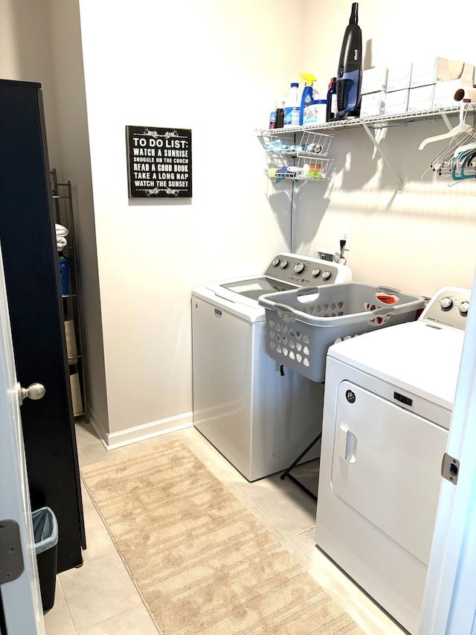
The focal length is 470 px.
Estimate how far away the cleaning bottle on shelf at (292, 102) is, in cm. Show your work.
Endpoints: (292, 82), (291, 126)
Real size ≈ 23.7 cm
Size in pixels = sqrt((292 - 291)^2 + (126 - 82)^2) = 44 px
Depth = focal length * real size / size in pixels = 470 * 23.7 / 44 = 253.2 cm
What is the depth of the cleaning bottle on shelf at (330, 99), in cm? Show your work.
Endpoints: (331, 77), (331, 121)
Real size ≈ 21.0 cm
Size in pixels = 121 - 77 = 44 px
Depth = focal length * real size / size in pixels = 470 * 21.0 / 44 = 224.3 cm
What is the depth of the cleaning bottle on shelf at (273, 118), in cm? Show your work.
Endpoints: (274, 107), (272, 129)
Real size ≈ 12.7 cm
Size in pixels = sqrt((274 - 272)^2 + (129 - 107)^2) = 22 px
Depth = focal length * real size / size in pixels = 470 * 12.7 / 22 = 271.3 cm
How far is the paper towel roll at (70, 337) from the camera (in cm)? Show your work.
Endpoints: (69, 320), (72, 358)
Real size ≈ 23.5 cm
Size in pixels = sqrt((72 - 69)^2 + (358 - 320)^2) = 38 px
Depth = focal length * real size / size in pixels = 470 * 23.5 / 38 = 290.7 cm
